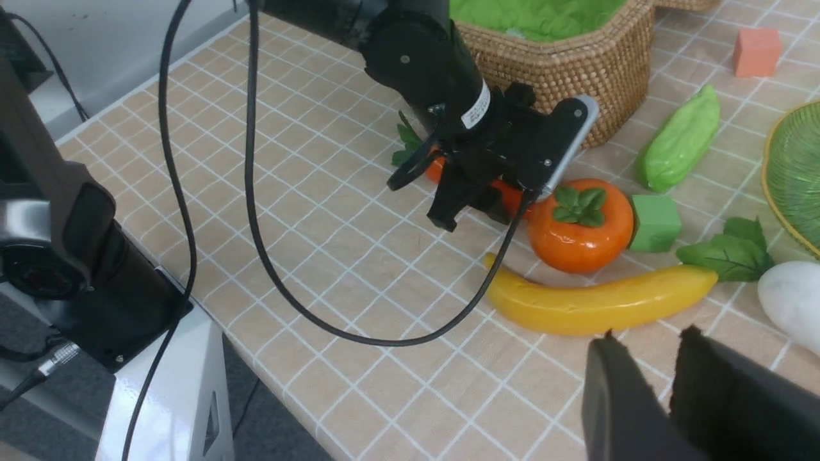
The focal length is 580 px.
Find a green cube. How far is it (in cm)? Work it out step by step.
Position in the image: (658, 225)
Endpoints: (654, 252), (657, 195)
Span in the image = sqrt((657 - 654)**2 + (252 - 195)**2) = 57 px
True span ~ 4.9 cm
Depth = focal length * true span / span in the image = 580 * 4.9 / 57 = 49.9 cm
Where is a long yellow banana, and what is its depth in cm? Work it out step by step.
Position in the image: (585, 311)
Endpoints: (491, 301), (700, 299)
Span in the image = sqrt((700 - 491)**2 + (301 - 299)**2) = 209 px
True span ~ 16.2 cm
Depth = focal length * true span / span in the image = 580 * 16.2 / 209 = 45.0 cm
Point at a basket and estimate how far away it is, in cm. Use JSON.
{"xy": [593, 64], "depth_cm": 51.8}
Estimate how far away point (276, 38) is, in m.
0.910
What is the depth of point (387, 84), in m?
0.399
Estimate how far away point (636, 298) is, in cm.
44.8
